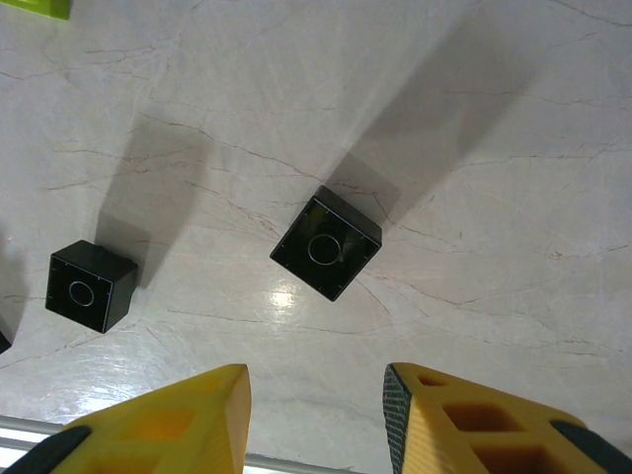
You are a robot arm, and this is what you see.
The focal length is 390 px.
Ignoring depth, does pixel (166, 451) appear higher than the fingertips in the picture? no
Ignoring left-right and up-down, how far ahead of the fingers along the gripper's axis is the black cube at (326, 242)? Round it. 7 cm
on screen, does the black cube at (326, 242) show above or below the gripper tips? above
